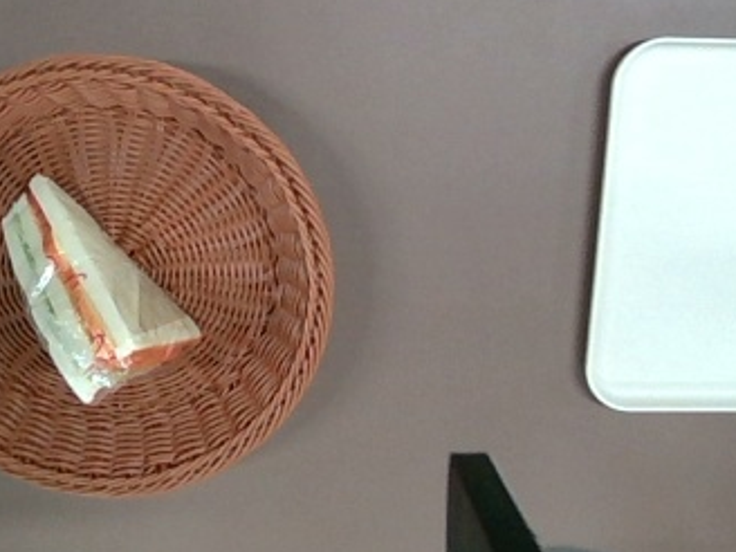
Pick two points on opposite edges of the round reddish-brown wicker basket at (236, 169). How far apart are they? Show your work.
True size ≈ 29.2 cm
Opposite edges: (100, 57), (100, 494)
Size in pixels = 494 - 57 = 437 px
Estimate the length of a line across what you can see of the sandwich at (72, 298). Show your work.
True size ≈ 6.7 cm
Opposite edges: (39, 331), (122, 251)
Size in pixels = √((122 - 39)² + (331 - 251)²) = 115 px
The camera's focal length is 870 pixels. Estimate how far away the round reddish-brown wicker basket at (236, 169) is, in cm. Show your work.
Distance from the camera = focal length · true size / size in pixels = 870 · 29.2 / 437 = 58.1 cm
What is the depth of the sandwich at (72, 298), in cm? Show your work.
Distance from the camera = focal length · true size / size in pixels = 870 · 6.7 / 115 = 50.7 cm
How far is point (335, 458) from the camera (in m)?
0.639
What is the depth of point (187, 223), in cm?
58.5
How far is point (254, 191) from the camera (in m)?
0.579
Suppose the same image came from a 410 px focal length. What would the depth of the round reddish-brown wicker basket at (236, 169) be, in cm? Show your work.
Distance from the camera = focal length · true size / size in pixels = 410 · 29.2 / 437 = 27.4 cm
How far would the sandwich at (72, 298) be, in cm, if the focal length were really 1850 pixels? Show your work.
Distance from the camera = focal length · true size / size in pixels = 1850 · 6.7 / 115 = 107.8 cm
